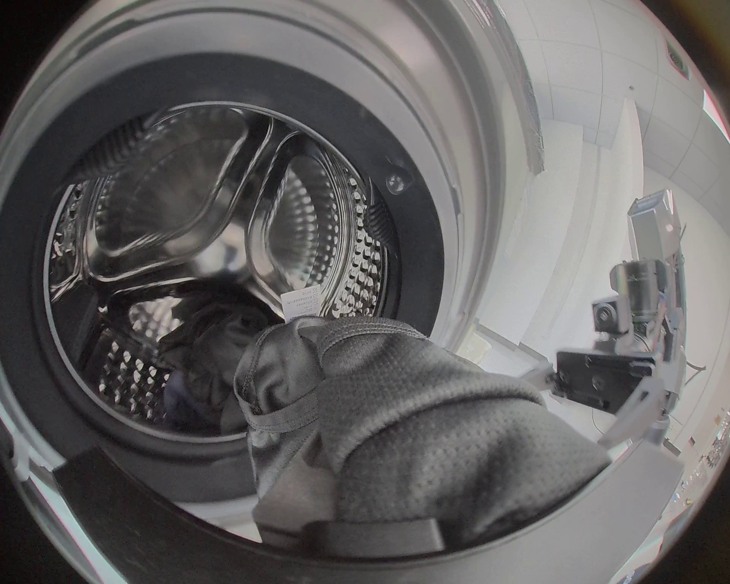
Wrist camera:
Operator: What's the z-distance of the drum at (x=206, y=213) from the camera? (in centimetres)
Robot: 22.4cm.
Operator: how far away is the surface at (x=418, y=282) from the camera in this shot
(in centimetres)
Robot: Approximately 15.3cm.
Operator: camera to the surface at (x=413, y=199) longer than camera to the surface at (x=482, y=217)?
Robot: No
